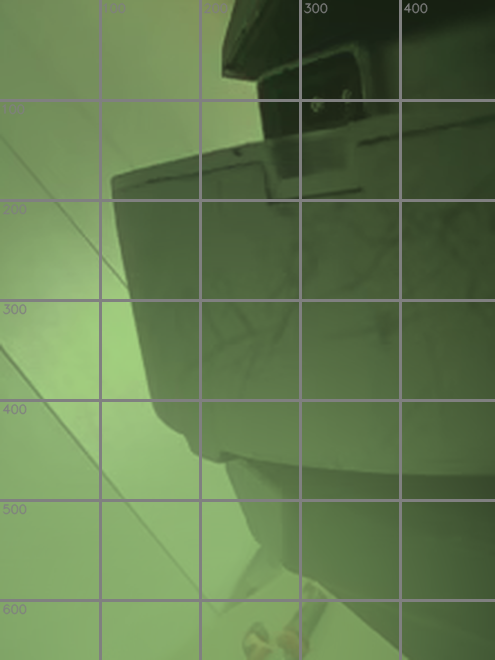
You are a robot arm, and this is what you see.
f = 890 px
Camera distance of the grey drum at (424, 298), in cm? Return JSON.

{"estimate_cm": 7.1}

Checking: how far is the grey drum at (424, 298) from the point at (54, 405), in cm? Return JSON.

{"estimate_cm": 93.8}

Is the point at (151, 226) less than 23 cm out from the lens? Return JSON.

{"estimate": true}

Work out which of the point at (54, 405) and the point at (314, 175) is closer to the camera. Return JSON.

{"estimate": "point at (314, 175)"}

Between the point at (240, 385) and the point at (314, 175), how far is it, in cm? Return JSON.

{"estimate_cm": 2.2}

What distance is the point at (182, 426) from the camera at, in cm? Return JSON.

{"estimate_cm": 9.6}

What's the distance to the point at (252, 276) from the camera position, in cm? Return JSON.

{"estimate_cm": 8.3}

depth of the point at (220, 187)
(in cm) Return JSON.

{"estimate_cm": 8.5}

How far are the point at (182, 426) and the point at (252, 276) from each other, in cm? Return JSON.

{"estimate_cm": 2.1}

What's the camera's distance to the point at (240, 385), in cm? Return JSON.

{"estimate_cm": 8.6}

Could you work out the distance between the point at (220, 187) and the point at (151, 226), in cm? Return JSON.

{"estimate_cm": 1.3}

